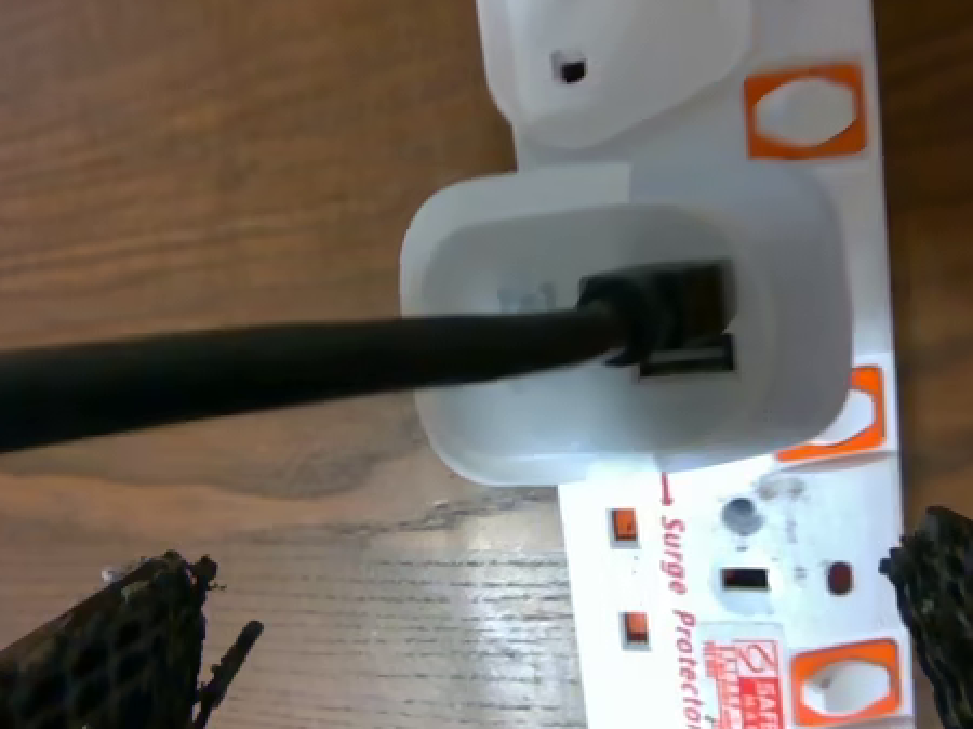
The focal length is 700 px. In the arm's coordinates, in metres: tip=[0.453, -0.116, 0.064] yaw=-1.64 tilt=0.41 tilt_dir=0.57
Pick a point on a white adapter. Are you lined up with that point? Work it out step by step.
White adapter: at (651, 422)
Spot straight below the gripper: (586, 489)
Error right in the picture ≈ 0.016 m
Error up in the picture ≈ 0.022 m
Picture right, in the arm's axes = (cos(yaw), sin(yaw)) = (cos(-1.64), sin(-1.64)) = (-0.069, -0.998)
Picture up, in the arm's axes = (-sin(yaw), cos(yaw)) = (0.998, -0.069)
Move = error right × picture right + error up × picture up = 0.016 × (-0.069, -0.998) + 0.022 × (0.998, -0.069) = (0.021, -0.017) m
Target = tip + move = (0.453, -0.116) + (0.021, -0.017) = (0.474, -0.133) m
Length of the move = √(0.021² + (-0.017)²) = 0.027 m
Lined up (within 0.02 m)? 0.027 ≥ 0.02, so no
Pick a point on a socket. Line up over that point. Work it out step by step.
Socket: at (790, 580)
Spot straight below the gripper: (586, 489)
Error right in the picture ≈ 0.040 m
Error up in the picture ≈ -0.014 m
Picture right, in the arm's axes = (cos(yaw), sin(yaw)) = (cos(-1.64), sin(-1.64)) = (-0.069, -0.998)
Picture up, in the arm's axes = (-sin(yaw), cos(yaw)) = (0.998, -0.069)
Move = error right × picture right + error up × picture up = 0.040 × (-0.069, -0.998) + (-0.014) × (0.998, -0.069) = (-0.017, -0.039) m
Target = tip + move = (0.453, -0.116) + (-0.017, -0.039) = (0.436, -0.155) m
Length of the move = √((-0.017)² + (-0.039)²) = 0.043 m
Already lined up (within 0.02 m)? 0.043 ≥ 0.02, so no
